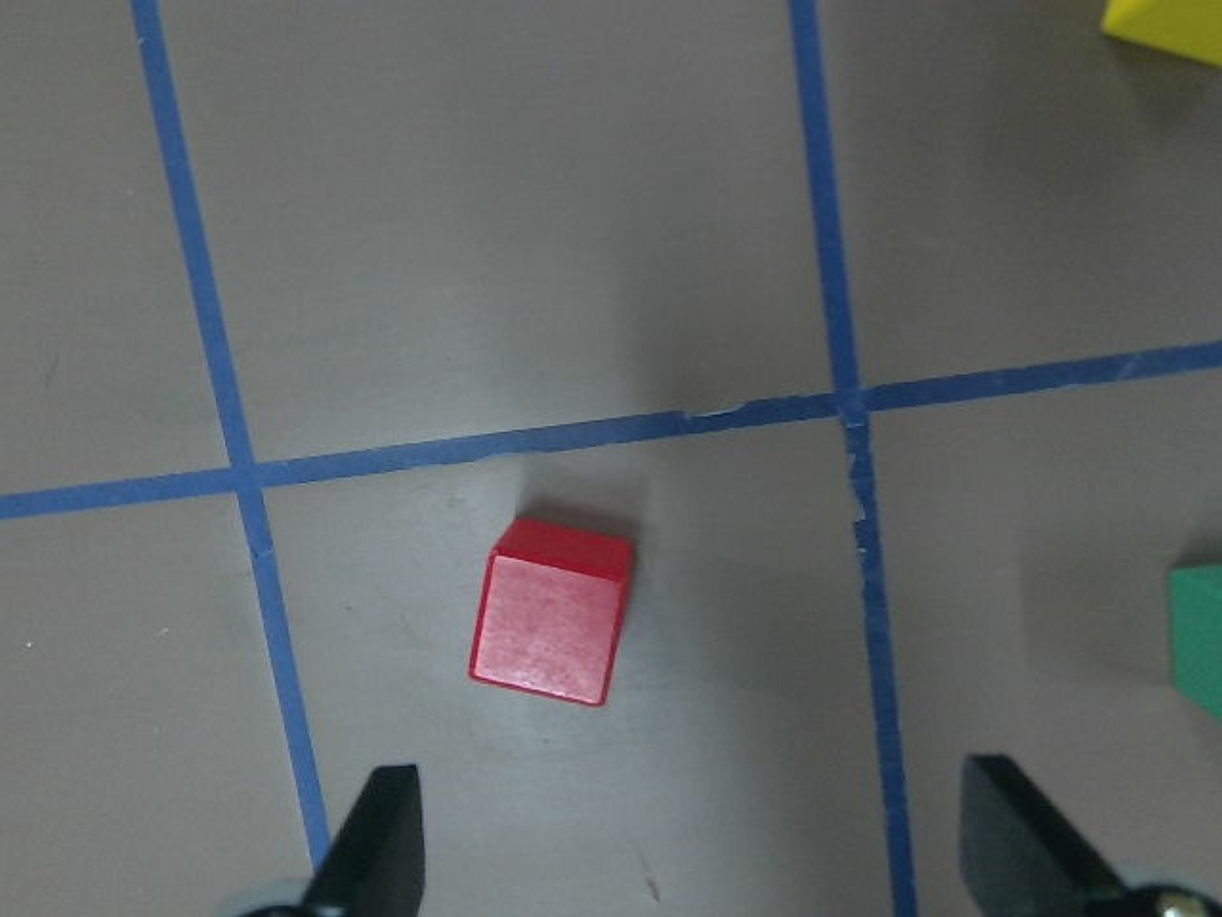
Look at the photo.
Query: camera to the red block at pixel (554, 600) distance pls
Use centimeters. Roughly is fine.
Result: Approximately 29 centimeters
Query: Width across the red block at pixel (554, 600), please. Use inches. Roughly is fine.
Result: Approximately 2 inches
